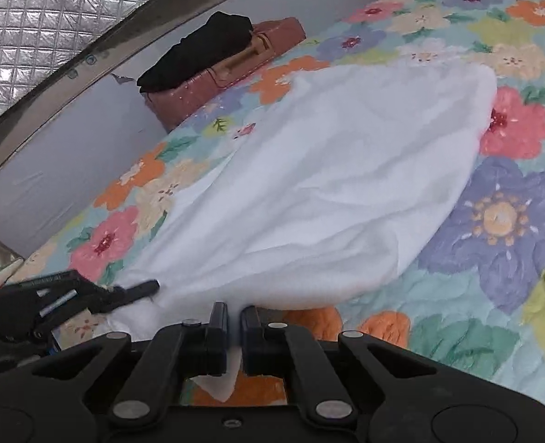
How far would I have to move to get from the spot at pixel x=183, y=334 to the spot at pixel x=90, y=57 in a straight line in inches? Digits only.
41.1
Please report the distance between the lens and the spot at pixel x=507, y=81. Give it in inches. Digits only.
13.8
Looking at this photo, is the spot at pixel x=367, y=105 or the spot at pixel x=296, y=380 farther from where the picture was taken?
spot at pixel x=367, y=105
